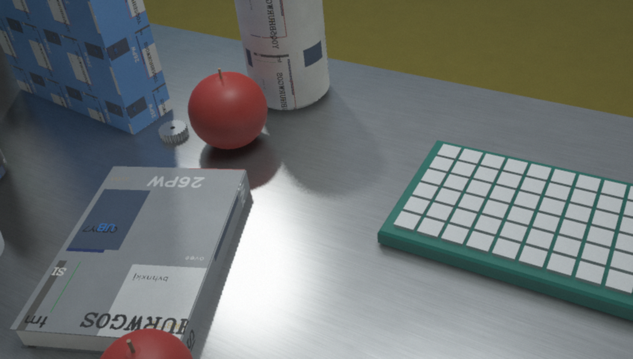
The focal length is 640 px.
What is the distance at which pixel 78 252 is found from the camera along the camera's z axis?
488mm

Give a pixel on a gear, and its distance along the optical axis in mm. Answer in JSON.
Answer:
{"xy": [173, 131], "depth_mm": 630}

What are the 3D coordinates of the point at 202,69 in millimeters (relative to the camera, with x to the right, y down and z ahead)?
(-132, -127, 741)

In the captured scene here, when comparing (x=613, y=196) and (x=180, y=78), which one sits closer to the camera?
(x=613, y=196)

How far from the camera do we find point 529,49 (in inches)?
81.12

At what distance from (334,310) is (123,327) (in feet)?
0.471

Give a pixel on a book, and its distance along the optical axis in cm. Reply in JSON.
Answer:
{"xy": [137, 259], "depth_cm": 47.6}

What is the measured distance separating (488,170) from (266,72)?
0.237m

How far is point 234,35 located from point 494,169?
1.936 metres

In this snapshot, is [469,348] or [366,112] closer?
[469,348]

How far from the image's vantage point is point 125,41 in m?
0.601

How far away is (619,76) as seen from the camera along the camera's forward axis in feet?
6.196

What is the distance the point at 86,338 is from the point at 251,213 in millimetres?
166

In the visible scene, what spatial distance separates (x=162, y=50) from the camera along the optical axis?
78.9 centimetres

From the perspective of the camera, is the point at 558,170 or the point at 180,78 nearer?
the point at 558,170

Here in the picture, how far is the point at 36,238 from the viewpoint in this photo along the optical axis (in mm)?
538

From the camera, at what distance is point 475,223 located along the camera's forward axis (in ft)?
1.587

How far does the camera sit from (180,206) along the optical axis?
520 millimetres

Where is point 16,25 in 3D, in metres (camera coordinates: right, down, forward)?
(-0.313, -0.160, 0.663)
